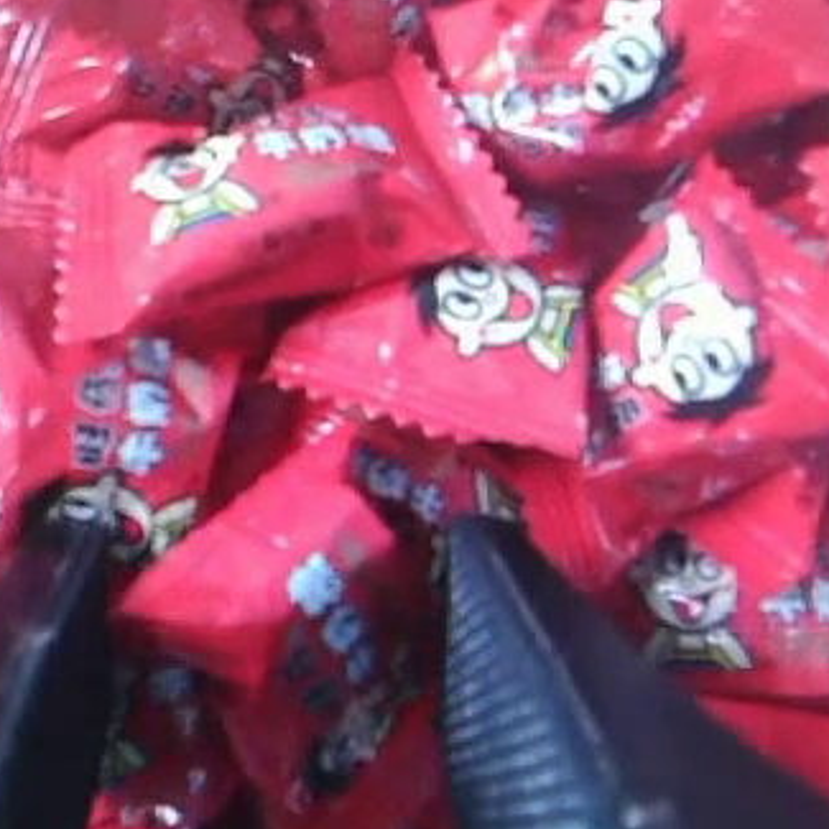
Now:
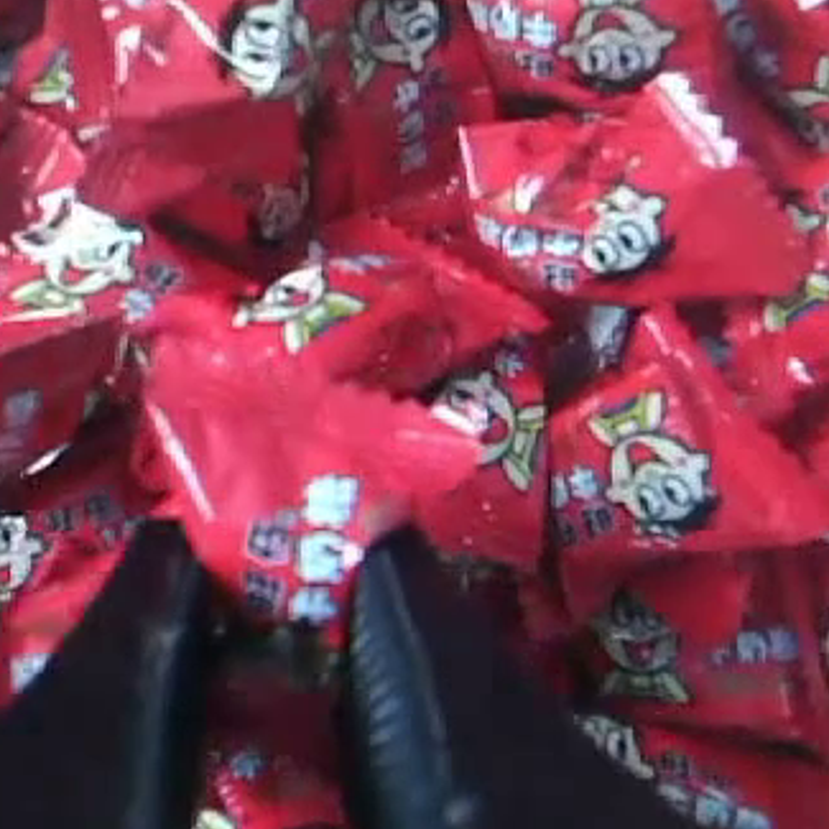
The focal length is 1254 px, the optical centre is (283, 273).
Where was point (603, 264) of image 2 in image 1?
[608, 99]
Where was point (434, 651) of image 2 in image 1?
on the gripper
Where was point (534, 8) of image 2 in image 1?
out of view
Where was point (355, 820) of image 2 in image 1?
on the gripper
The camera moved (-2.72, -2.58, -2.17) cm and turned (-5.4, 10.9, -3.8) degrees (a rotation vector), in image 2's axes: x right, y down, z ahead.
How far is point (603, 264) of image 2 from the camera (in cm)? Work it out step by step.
Same point in image 1: (608, 99)
Lens distortion: small
Corrected for the turn = (608, 99) rotated by (5.4, -10.9, 3.8) degrees = (380, -2)
Parallax in y = -2 - 264 = -266 px
Pixels from centre = -2 - 273 = -275 px
Depth = (focal length × move down - pixels from centre × move ahead) / parallax = (1254 × (-2.58) - (-275) × (-2.17)) / (-266) = (-3235.32 - 596.75) / (-266) = -3832.07 / (-266) = 14.4 cm
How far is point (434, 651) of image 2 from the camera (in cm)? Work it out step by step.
Same point in image 1: it moves with the camera, so can't triangulate
Depth by eye ≈ 9.0 cm
